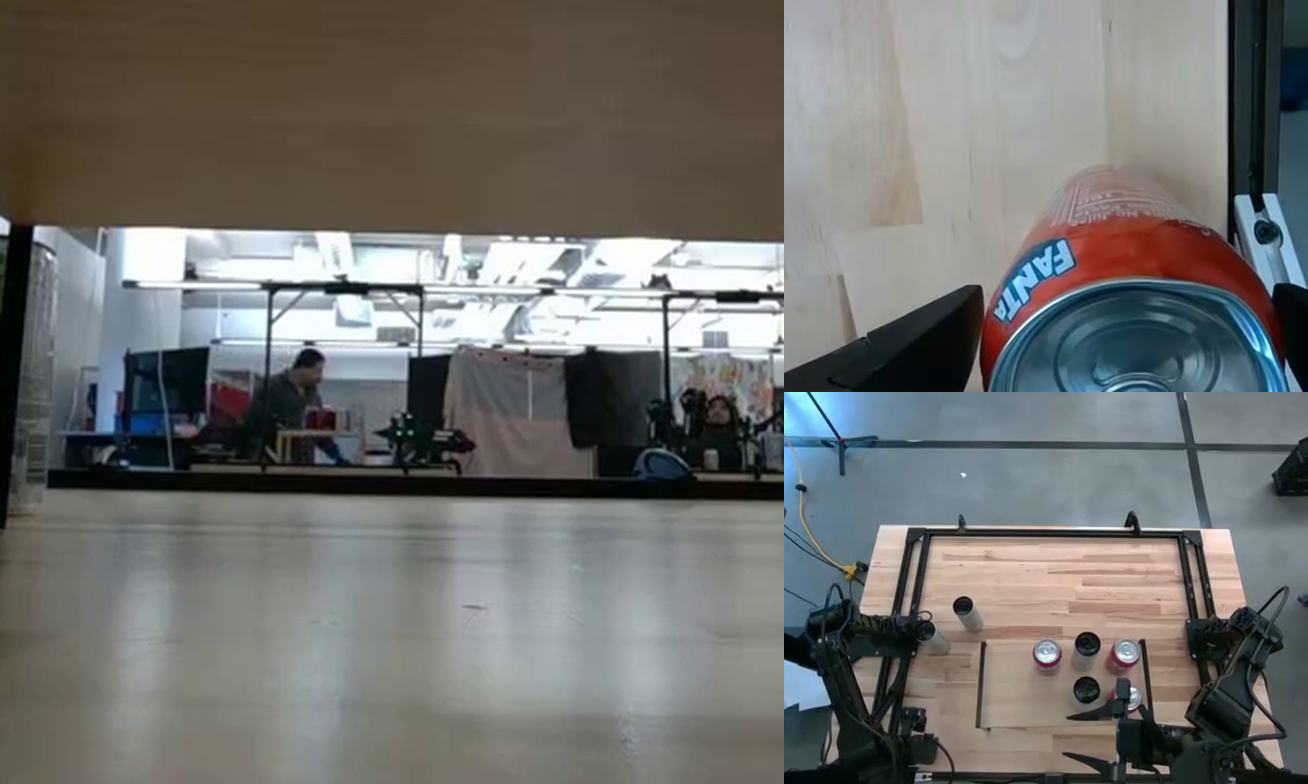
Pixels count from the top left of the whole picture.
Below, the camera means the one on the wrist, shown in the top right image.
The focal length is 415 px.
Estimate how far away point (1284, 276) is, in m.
0.17
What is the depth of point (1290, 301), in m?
0.10
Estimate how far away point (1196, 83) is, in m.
0.17
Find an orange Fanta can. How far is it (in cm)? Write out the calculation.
Position in the image: (1117, 256)
Edge pixels: (987, 312), (1274, 312)
Size in pixels = 1274 - 987 = 287 px
Actual size ~ 5.4 cm
Distance = focal length * actual size / size in pixels = 415 * 5.4 / 287 = 7.8 cm
